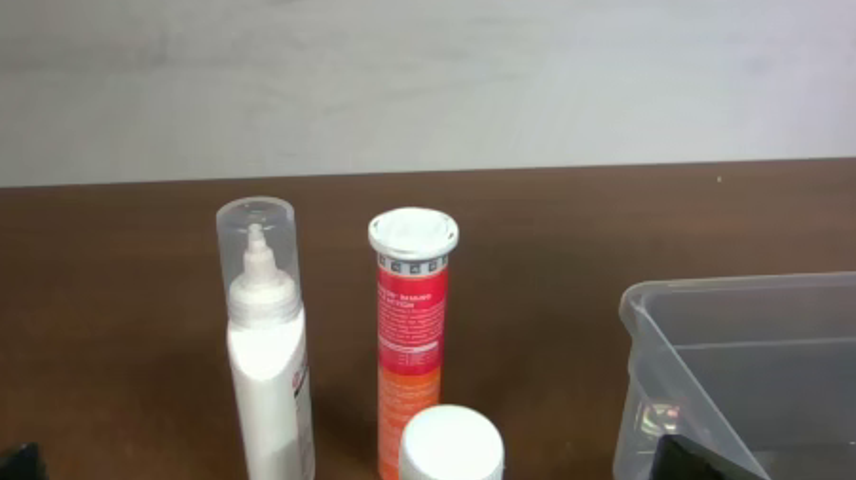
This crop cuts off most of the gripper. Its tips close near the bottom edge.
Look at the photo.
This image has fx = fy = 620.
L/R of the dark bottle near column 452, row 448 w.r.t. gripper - Right
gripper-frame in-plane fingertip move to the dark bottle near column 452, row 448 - 3 centimetres to the right and 6 centimetres down
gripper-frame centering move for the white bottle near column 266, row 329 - 3 centimetres to the left and 6 centimetres down
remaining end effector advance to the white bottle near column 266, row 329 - 13 centimetres
